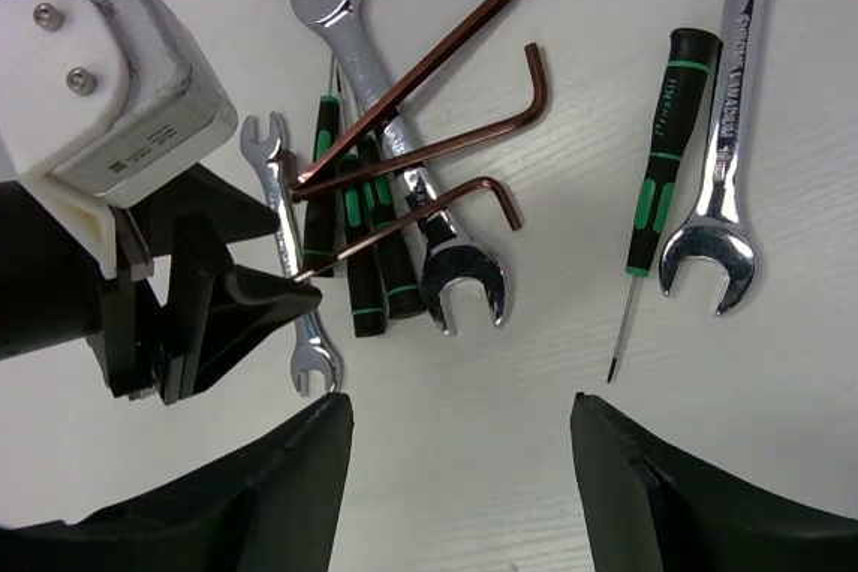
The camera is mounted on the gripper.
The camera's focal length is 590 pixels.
Suppose a person claims the silver open-end wrench at (x=312, y=355) is closer to the lens than the screwdriver at (x=695, y=48). Is that person right or wrong?
Answer: Wrong
If this photo were rotated 90 degrees counterclockwise, would the small wrench at (x=712, y=235) end up above or below the silver open-end wrench at (x=312, y=355)?
Answer: Above
If a function returns true when its first argument is farther from the camera, does `check(the silver open-end wrench at (x=312, y=355), the screwdriver at (x=695, y=48))` return true?
Answer: Yes
Does moving the screwdriver at (x=695, y=48) a short way to the left in the image take it farther from the silver open-end wrench at (x=312, y=355)?
Answer: No
